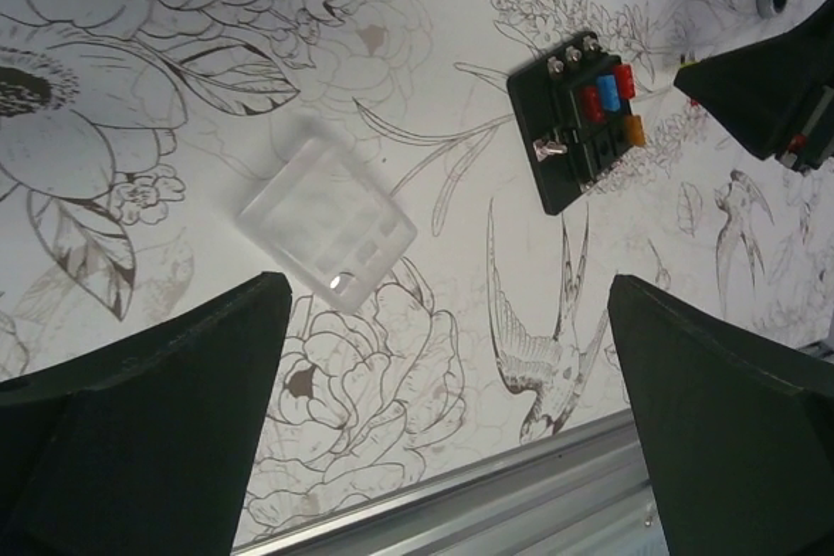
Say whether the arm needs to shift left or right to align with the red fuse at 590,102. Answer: Right.
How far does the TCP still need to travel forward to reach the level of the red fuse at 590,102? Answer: About 148mm.
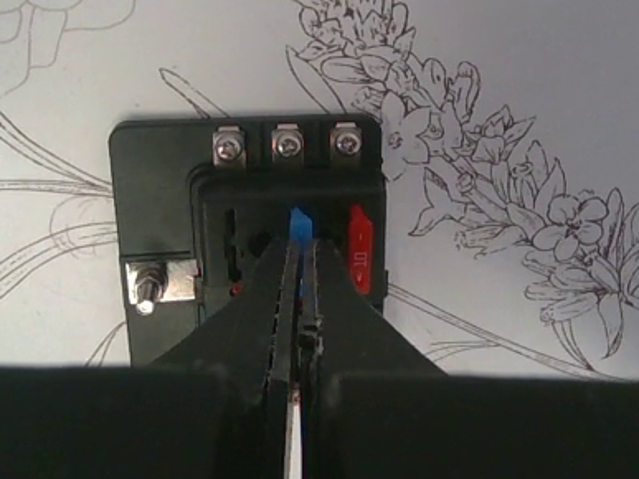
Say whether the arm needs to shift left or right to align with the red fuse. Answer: Right.
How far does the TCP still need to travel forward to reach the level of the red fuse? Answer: About 9mm.
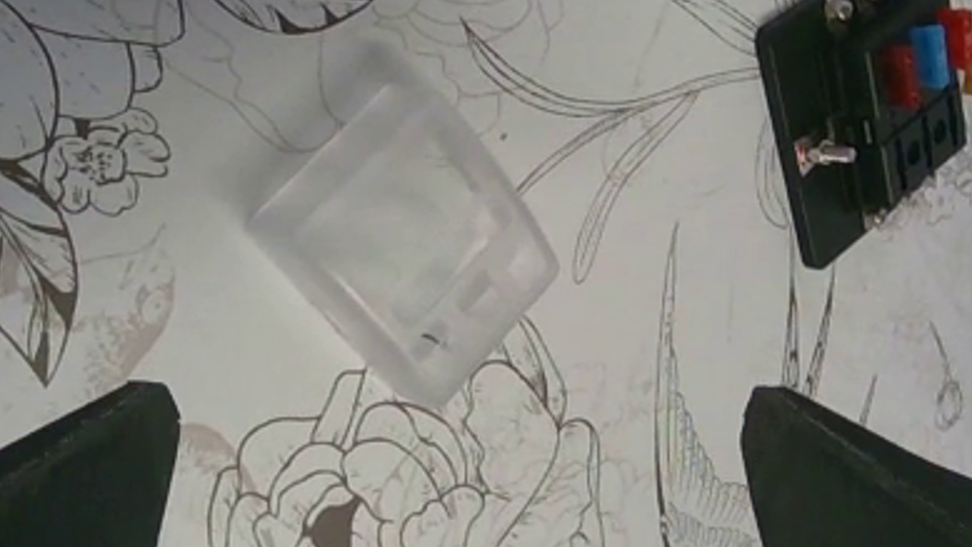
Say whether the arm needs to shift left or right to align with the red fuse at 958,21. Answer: Right.
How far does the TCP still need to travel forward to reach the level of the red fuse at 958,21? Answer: About 178mm.
